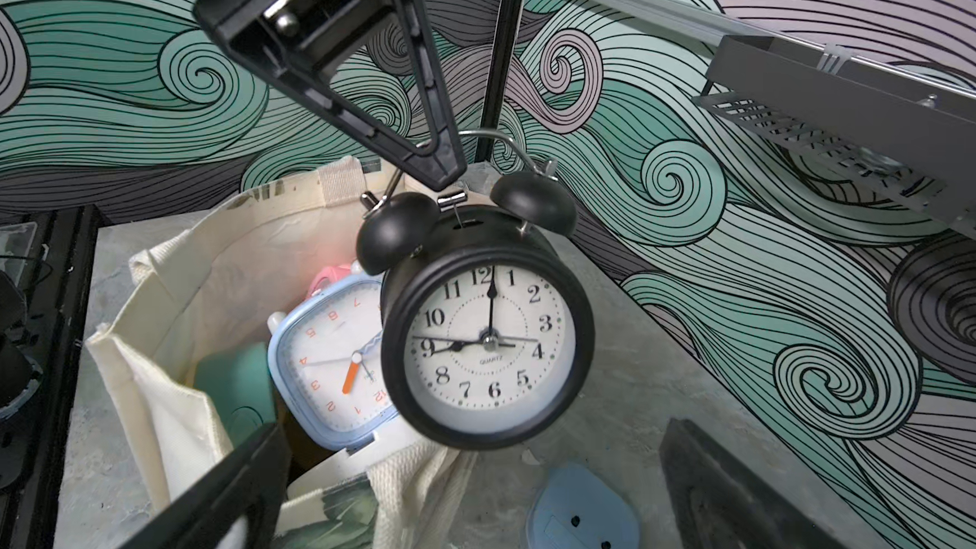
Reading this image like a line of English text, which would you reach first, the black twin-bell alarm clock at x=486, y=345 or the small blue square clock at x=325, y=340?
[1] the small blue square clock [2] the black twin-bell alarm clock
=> 1
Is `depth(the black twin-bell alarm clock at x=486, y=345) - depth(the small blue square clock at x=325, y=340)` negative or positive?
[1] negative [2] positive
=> 1
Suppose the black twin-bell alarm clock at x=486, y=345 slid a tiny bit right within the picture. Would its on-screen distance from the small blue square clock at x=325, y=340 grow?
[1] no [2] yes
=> 2
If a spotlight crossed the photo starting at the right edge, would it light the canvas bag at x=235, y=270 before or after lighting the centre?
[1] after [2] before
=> 1
